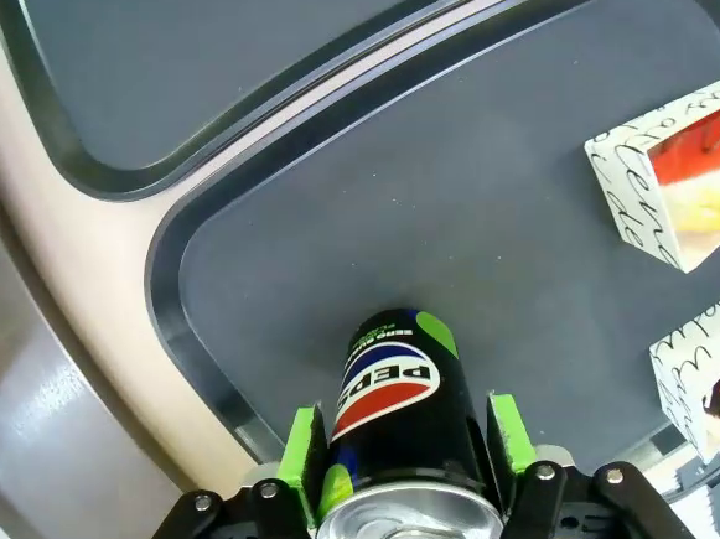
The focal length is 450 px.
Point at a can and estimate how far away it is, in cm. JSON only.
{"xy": [409, 502], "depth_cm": 9.9}
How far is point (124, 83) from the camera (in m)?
0.164
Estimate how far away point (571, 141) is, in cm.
18.4
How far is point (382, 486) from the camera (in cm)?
9.9
